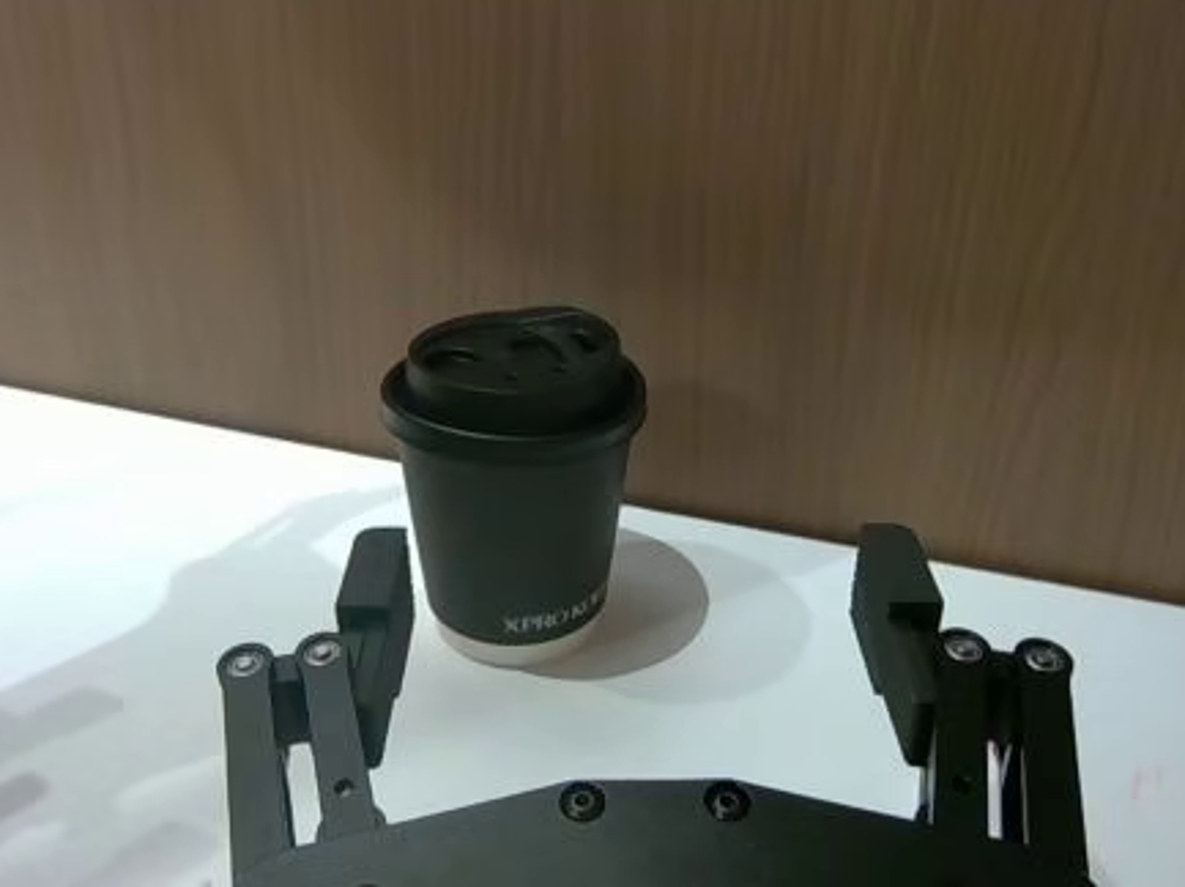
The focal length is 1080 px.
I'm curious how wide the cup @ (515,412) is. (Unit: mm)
~73 mm

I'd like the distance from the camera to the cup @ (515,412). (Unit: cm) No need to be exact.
~33 cm

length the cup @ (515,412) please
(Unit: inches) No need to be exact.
~5 in

